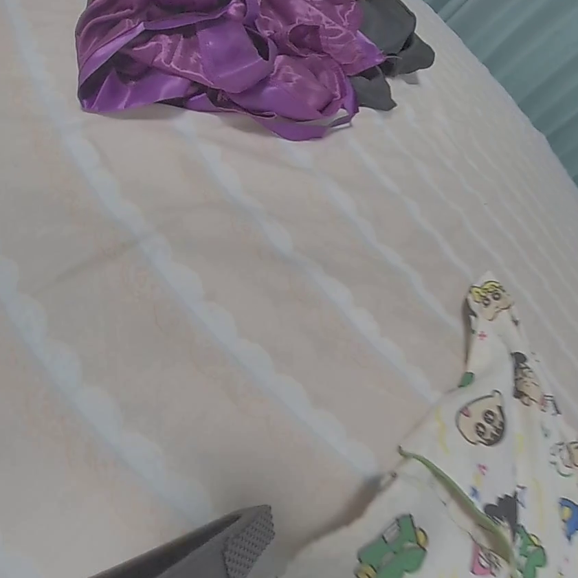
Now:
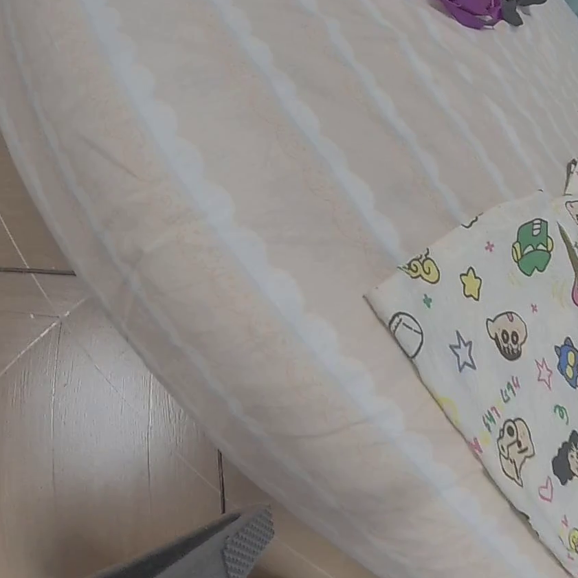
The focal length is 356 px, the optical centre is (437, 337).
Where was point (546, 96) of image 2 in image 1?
[433, 206]
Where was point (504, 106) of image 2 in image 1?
[351, 270]
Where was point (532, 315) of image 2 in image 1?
out of view
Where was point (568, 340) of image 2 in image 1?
out of view
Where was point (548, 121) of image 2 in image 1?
[435, 251]
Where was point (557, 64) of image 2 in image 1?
[455, 141]
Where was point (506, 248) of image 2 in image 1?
out of view
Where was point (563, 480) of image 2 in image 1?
out of view
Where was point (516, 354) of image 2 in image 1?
out of view
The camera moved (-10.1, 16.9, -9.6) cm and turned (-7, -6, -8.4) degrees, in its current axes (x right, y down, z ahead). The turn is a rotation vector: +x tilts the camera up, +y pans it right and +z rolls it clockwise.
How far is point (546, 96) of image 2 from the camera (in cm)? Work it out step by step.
Same point in image 1: (433, 206)
Lens distortion: too large to triangulate
Depth by eye ≈ 45.0 cm
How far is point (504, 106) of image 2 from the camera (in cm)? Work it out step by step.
Same point in image 1: (351, 270)
Lens distortion: too large to triangulate
Depth by eye ≈ 35.2 cm
